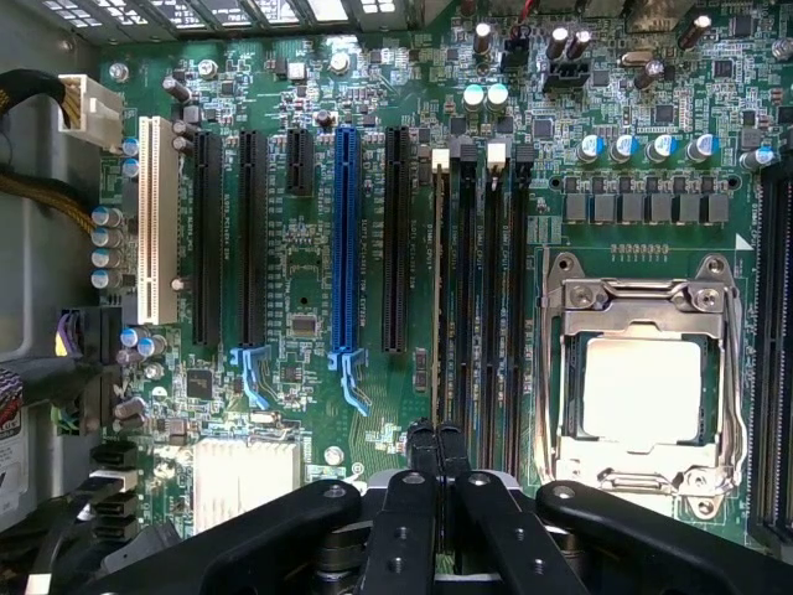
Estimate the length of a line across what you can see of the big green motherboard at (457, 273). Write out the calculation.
Physical size ≈ 26.3 cm
Endpoints: (124, 273), (757, 273)
Size in pixels = 757 - 124 = 633 px
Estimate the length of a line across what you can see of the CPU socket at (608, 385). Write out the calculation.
Physical size ≈ 7.6 cm
Endpoints: (537, 384), (740, 387)
Size in pixels = sqrt((740 - 537)^2 + (387 - 384)^2) = 203 px
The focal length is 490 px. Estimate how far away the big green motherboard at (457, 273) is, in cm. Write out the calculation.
Depth = focal length * physical size / size in pixels = 490 * 26.3 / 633 = 20.4 cm
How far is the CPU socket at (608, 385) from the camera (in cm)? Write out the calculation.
Depth = focal length * physical size / size in pixels = 490 * 7.6 / 203 = 18.3 cm
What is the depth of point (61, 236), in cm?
20.5
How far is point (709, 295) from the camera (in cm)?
18.3
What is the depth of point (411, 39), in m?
0.200
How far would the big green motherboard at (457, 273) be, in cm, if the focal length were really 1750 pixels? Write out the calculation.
Depth = focal length * physical size / size in pixels = 1750 * 26.3 / 633 = 72.7 cm
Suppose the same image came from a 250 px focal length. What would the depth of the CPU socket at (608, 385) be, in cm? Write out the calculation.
Depth = focal length * physical size / size in pixels = 250 * 7.6 / 203 = 9.4 cm
